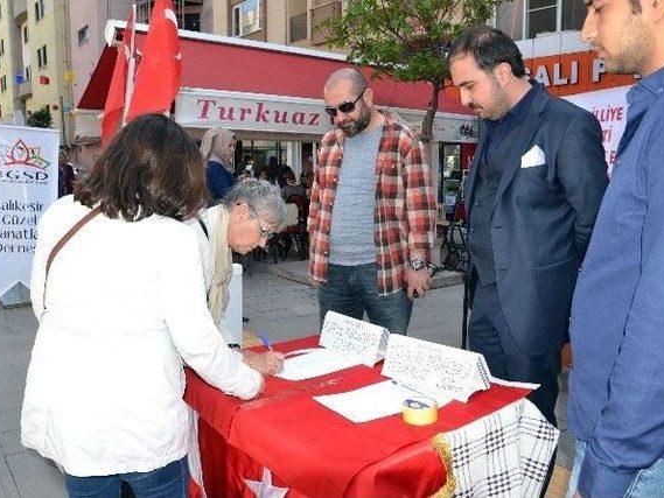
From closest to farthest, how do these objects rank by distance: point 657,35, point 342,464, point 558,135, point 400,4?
point 657,35, point 342,464, point 558,135, point 400,4

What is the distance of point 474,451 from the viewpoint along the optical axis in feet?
5.14

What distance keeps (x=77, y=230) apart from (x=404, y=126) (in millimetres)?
1835

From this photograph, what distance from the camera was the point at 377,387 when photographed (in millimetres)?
1886

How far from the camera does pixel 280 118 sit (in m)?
6.47

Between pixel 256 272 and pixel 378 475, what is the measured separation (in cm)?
755

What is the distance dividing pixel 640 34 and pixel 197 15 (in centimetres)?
2520

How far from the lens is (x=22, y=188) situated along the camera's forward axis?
254 inches

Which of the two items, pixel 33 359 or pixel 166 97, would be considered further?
pixel 166 97

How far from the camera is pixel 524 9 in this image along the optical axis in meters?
11.2

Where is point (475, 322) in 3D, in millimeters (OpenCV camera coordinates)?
(550, 282, 2304)

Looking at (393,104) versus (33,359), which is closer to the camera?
(33,359)

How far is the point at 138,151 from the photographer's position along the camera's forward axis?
158 cm

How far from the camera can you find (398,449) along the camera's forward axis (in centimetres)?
146

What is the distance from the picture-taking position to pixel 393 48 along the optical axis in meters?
7.31

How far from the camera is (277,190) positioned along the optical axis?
7.75 feet

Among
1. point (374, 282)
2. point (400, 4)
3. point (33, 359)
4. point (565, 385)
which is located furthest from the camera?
point (400, 4)

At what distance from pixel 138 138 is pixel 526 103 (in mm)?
1355

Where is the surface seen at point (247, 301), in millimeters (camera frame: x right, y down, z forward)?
(-982, 614, 6996)

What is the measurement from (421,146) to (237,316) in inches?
64.7

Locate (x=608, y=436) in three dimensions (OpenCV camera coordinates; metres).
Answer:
(0.50, 0.34, 1.10)

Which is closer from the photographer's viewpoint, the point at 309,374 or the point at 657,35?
the point at 657,35

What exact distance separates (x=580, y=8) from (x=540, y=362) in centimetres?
1028
